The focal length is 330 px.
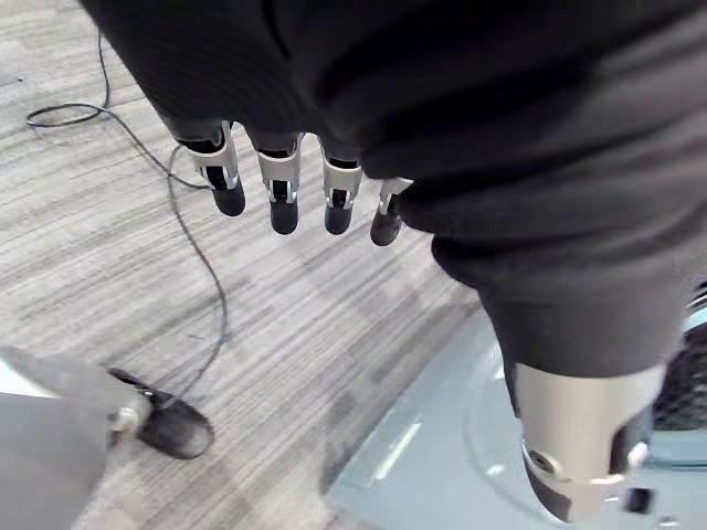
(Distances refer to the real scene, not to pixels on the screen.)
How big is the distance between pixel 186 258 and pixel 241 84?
2.004 feet

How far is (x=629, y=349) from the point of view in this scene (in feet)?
0.244

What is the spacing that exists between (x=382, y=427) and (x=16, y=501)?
0.453m

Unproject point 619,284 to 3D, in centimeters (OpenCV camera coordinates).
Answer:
(4.9, 0.2, 6.4)

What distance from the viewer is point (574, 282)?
0.213 feet

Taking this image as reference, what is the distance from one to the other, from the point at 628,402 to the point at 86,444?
1.074 feet

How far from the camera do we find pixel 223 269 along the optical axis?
61.9 cm

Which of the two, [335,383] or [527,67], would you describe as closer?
[527,67]

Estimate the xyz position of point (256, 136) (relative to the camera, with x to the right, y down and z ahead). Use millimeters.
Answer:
(-32, -42, 101)

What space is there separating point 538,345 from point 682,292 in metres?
0.029

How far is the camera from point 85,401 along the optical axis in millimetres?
284

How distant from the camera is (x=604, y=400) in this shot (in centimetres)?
8.4

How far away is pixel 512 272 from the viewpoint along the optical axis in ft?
0.230

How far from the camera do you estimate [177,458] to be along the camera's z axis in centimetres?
49.0

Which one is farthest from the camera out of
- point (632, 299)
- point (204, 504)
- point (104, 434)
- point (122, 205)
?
point (122, 205)

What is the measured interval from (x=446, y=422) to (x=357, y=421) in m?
0.244

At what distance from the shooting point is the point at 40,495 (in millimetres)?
197

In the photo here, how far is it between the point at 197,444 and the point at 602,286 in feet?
1.928

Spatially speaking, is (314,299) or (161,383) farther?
(314,299)

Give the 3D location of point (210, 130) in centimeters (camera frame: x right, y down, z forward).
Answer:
(-4.5, -4.2, 9.9)

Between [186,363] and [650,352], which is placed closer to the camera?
[650,352]

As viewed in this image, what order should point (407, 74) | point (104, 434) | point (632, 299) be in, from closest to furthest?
1. point (407, 74)
2. point (632, 299)
3. point (104, 434)

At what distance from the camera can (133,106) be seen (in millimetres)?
669
